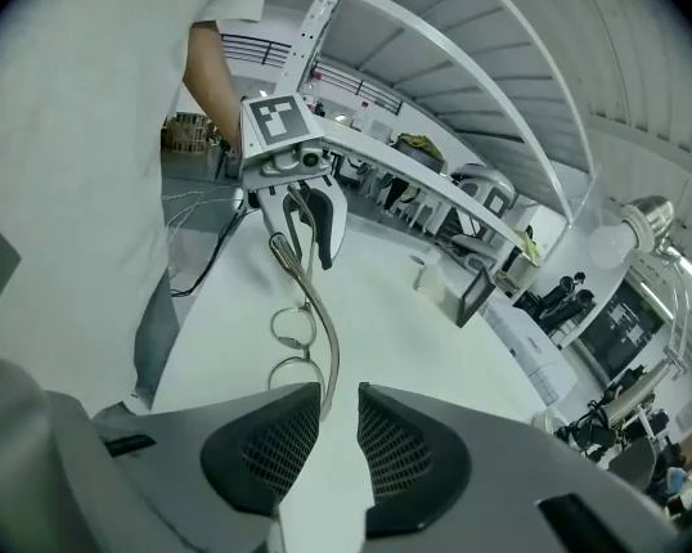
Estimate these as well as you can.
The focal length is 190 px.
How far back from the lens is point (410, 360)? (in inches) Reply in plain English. The distance between the lens and point (410, 360) is 10 in.
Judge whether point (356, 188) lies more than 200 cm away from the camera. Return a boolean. True
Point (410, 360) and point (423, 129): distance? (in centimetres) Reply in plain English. A string stretched from point (410, 360) to point (423, 129) would measure 516 cm.
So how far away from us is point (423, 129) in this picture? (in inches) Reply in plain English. The estimated depth of point (423, 129) from the camera is 145 in.
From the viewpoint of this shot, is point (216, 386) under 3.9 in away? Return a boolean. False
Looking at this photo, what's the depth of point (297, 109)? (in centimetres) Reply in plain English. Seen from the camera, point (297, 109) lies at a depth of 17 cm.
